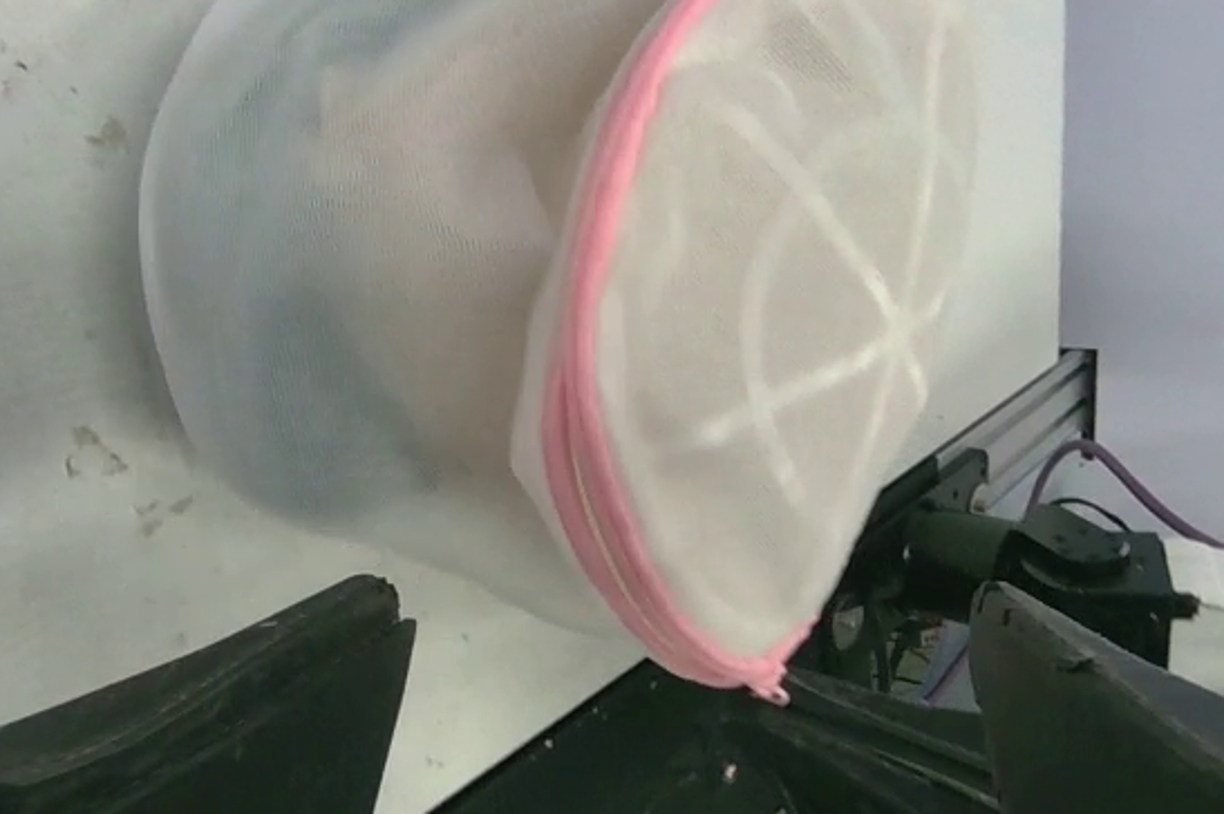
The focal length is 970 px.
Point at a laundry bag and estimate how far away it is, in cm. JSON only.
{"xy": [558, 173], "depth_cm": 16.6}
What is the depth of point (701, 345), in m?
0.176
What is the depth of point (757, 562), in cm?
20.5
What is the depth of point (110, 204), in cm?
22.0
